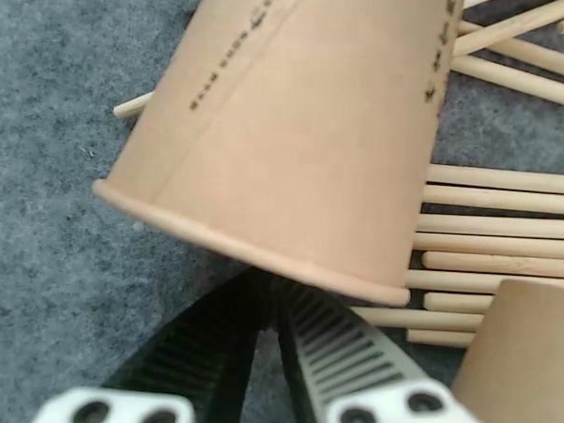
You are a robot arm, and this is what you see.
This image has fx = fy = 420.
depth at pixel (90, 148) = 15cm
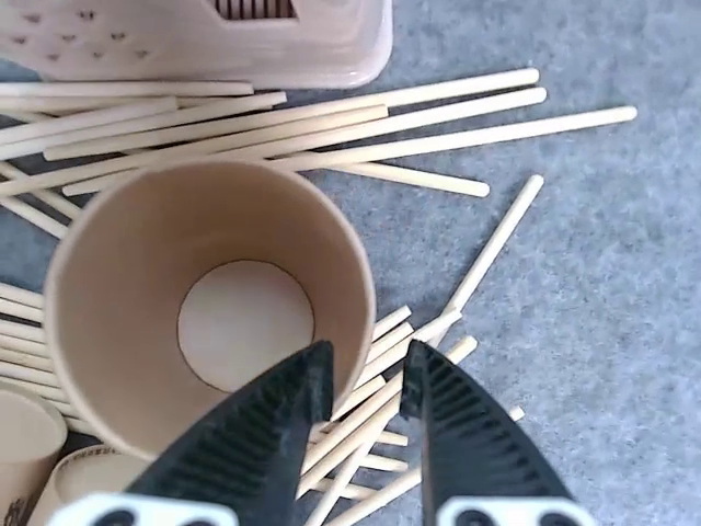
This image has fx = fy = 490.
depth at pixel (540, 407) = 20cm
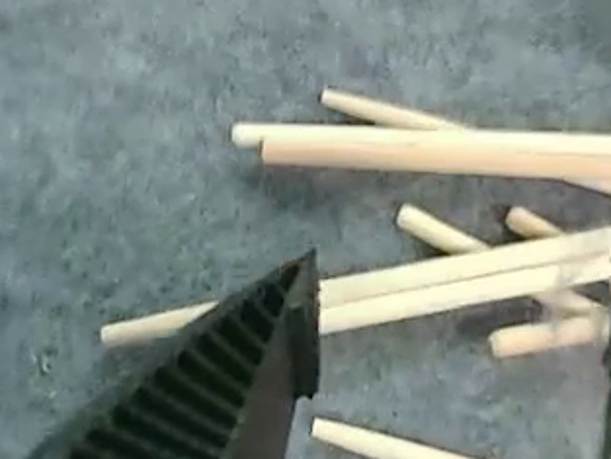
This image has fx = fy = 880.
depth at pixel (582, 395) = 19cm
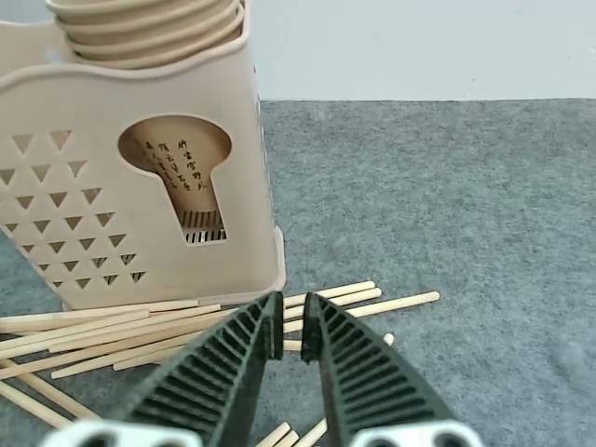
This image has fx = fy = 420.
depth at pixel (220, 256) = 24cm
